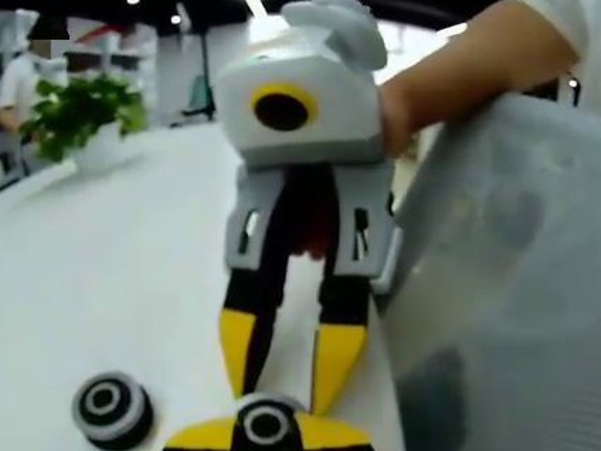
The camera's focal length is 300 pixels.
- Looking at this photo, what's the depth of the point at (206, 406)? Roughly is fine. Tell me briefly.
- The depth of the point at (206, 406) is 13 cm.
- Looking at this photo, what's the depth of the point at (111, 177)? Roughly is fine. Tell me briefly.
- The depth of the point at (111, 177) is 60 cm.
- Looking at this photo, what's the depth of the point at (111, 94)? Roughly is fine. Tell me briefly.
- The depth of the point at (111, 94) is 59 cm.
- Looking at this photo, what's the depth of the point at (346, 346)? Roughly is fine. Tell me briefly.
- The depth of the point at (346, 346) is 12 cm.
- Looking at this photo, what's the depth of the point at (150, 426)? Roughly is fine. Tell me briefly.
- The depth of the point at (150, 426) is 11 cm.
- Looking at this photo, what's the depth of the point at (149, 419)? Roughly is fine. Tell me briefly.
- The depth of the point at (149, 419) is 11 cm.
